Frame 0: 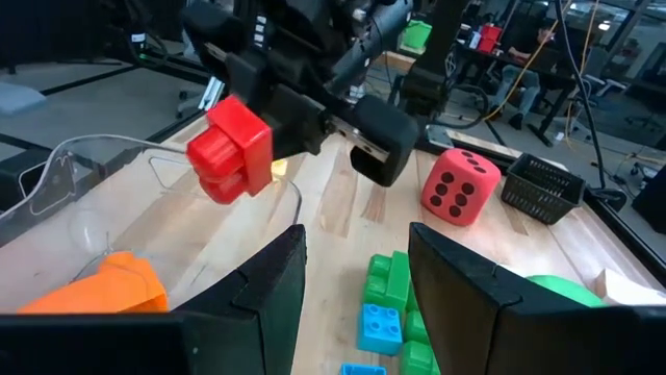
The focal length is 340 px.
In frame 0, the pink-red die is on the right.
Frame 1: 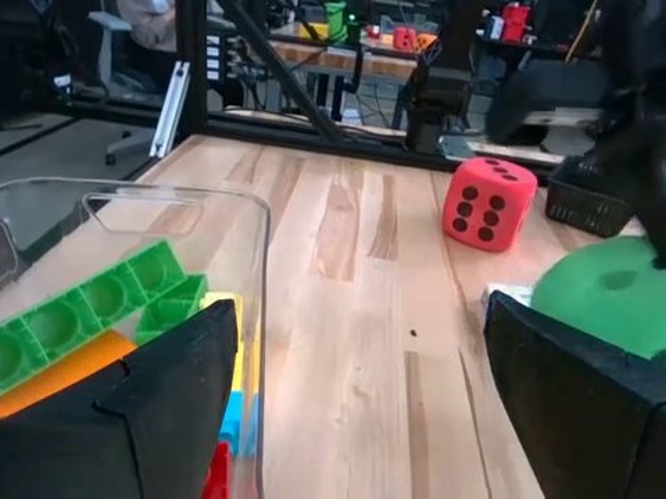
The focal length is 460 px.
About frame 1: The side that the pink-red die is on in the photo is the right.
